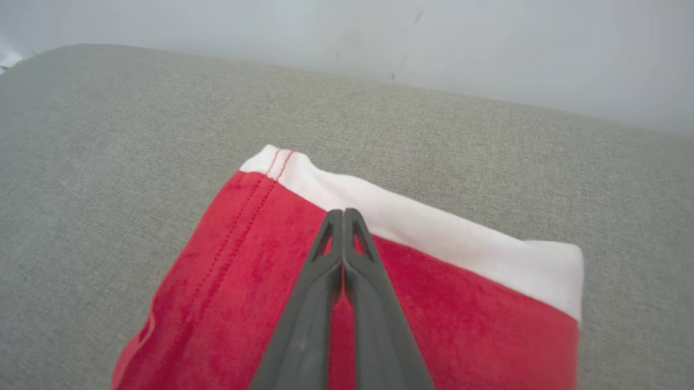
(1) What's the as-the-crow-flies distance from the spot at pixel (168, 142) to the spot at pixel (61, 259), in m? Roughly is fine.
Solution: about 0.11 m
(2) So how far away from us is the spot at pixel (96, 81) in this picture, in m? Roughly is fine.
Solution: about 0.31 m
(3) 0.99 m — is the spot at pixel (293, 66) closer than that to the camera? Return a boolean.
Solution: true
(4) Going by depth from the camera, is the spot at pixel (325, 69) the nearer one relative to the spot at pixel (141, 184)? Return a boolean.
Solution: false
